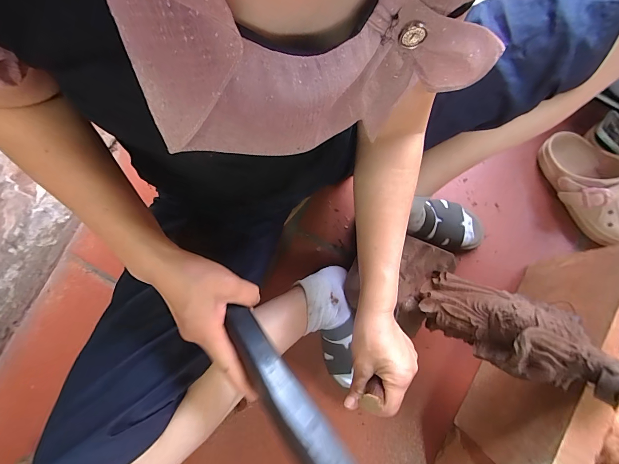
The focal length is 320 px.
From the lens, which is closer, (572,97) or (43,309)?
(572,97)

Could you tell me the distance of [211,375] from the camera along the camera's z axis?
36.9cm

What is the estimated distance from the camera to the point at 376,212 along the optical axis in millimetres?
358

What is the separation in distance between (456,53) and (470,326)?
1.085ft

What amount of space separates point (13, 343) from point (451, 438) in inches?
34.34

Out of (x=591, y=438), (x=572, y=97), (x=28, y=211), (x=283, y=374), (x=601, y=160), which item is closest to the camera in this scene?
(x=283, y=374)

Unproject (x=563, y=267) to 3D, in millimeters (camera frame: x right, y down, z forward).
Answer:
(401, 57, 483)

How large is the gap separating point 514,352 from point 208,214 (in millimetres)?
393

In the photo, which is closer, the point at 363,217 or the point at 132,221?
the point at 132,221

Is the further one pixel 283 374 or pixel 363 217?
pixel 363 217

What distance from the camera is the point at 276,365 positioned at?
295 millimetres

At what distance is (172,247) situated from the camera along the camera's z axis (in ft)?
0.981

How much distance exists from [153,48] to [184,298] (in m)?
0.209

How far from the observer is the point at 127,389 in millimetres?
318

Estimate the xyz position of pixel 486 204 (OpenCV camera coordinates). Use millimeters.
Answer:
(352, -53, 623)

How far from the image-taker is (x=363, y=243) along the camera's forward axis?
0.371 m

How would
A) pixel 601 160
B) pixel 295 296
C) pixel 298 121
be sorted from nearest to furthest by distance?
pixel 298 121, pixel 295 296, pixel 601 160

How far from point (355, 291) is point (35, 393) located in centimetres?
65.2

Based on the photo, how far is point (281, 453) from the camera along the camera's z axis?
1.864ft

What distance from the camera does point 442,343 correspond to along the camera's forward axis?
610 mm

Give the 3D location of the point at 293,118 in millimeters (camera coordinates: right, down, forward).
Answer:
(-9, -66, 192)

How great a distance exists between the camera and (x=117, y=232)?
0.289m

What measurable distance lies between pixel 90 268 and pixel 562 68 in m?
0.862
